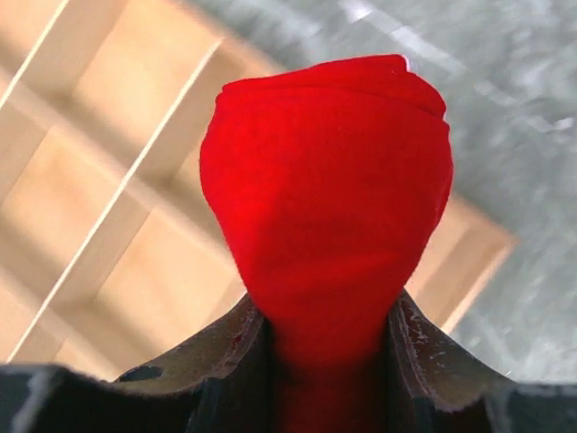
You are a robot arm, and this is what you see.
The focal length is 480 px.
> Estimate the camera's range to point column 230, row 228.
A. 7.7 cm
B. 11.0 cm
B
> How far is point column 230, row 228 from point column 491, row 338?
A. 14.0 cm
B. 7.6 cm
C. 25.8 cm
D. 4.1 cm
C
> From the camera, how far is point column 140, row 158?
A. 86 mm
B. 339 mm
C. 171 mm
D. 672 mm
B
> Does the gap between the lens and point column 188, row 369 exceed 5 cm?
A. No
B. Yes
B
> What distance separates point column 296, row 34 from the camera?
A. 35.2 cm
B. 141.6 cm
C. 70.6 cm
A
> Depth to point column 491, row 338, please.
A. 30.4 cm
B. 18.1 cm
A
